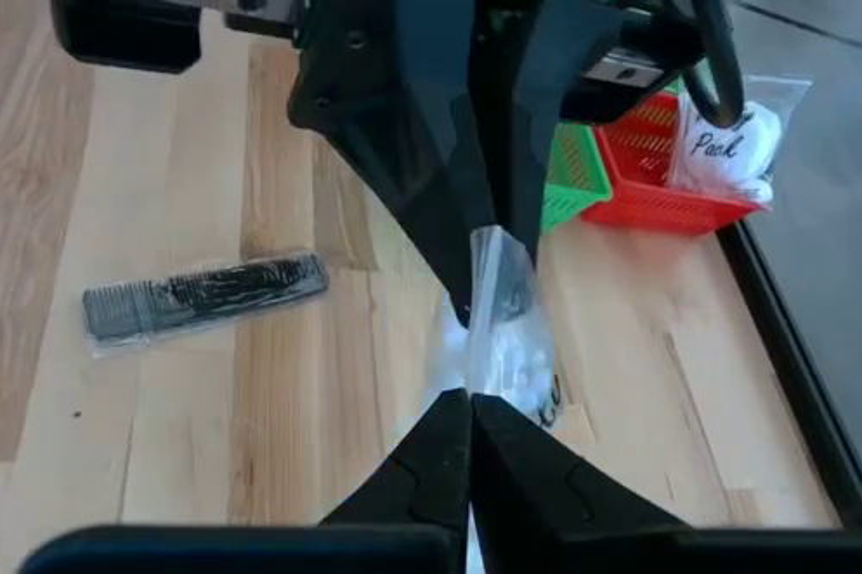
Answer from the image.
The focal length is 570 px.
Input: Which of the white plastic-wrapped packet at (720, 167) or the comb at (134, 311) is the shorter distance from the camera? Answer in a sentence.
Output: Measured from the camera, the closer of the white plastic-wrapped packet at (720, 167) and the comb at (134, 311) is the comb.
